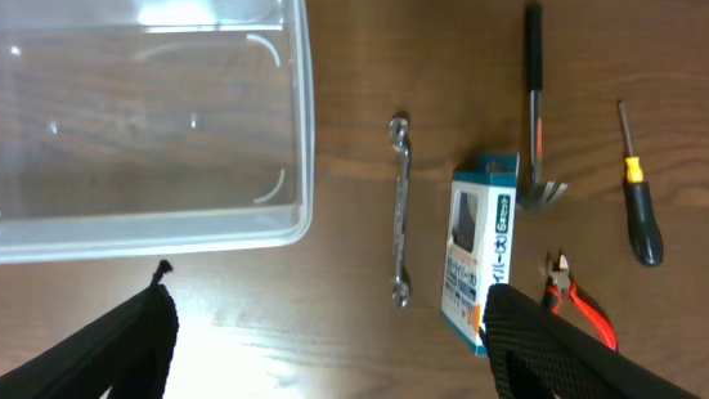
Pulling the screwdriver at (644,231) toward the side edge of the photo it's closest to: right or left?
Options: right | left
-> right
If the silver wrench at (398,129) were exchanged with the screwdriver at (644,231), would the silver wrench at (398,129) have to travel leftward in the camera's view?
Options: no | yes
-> no
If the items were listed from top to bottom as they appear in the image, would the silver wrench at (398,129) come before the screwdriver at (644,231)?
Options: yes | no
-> yes
